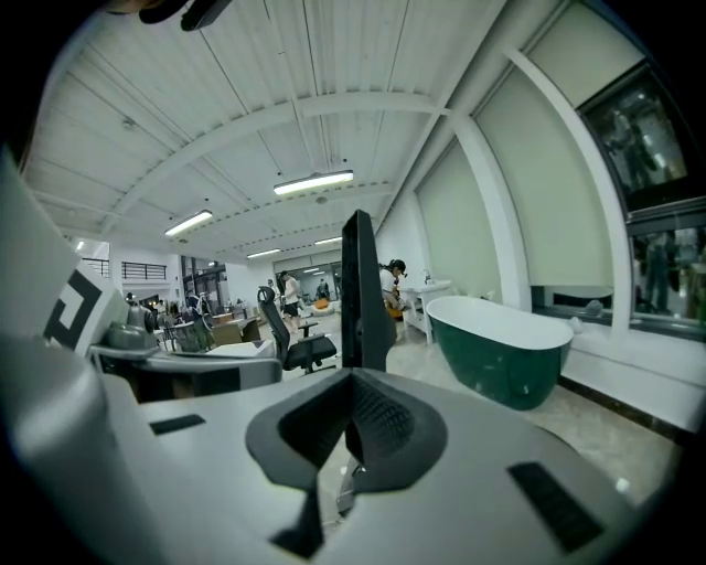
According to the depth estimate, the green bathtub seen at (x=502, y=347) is 0.75 m from the camera.
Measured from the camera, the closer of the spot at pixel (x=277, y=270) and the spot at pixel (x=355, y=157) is the spot at pixel (x=355, y=157).
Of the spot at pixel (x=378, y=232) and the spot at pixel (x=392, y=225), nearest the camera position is the spot at pixel (x=392, y=225).
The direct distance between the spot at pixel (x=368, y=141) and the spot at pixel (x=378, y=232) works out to 3.10 m.
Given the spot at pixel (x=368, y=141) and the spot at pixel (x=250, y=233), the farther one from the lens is the spot at pixel (x=250, y=233).
